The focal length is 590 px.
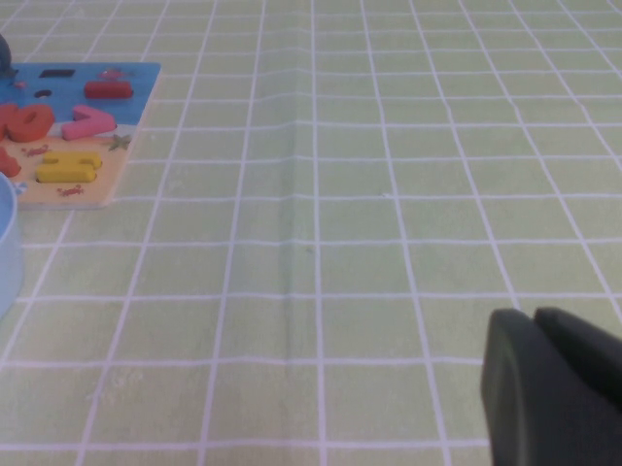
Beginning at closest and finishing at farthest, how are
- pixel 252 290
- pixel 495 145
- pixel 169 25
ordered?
1. pixel 252 290
2. pixel 495 145
3. pixel 169 25

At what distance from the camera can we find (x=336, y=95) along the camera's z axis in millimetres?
456

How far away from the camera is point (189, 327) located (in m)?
0.289

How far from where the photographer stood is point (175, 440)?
9.58 inches

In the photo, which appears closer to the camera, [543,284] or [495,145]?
[543,284]

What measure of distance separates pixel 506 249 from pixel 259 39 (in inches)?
12.73

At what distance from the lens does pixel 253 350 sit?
27.6cm

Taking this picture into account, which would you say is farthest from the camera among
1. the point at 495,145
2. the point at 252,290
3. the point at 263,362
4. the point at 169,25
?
the point at 169,25

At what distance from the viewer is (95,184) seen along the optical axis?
376 mm

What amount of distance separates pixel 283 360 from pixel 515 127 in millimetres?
251

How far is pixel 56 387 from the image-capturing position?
0.876ft

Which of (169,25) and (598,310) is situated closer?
(598,310)

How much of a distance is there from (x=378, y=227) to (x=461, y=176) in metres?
0.074

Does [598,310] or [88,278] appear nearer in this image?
[598,310]

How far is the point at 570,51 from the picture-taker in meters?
0.496

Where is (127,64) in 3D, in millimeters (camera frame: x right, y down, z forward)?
(-149, -149, 503)

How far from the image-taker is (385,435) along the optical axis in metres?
0.241

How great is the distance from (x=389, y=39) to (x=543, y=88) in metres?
0.145

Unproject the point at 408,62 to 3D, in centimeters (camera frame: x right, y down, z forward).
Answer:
(8.8, -14.8, 49.1)

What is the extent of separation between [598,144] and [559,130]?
0.027 m

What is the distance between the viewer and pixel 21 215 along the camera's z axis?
357 mm

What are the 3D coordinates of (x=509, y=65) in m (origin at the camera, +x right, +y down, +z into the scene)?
(0.168, -0.142, 0.481)

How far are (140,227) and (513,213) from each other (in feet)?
0.718
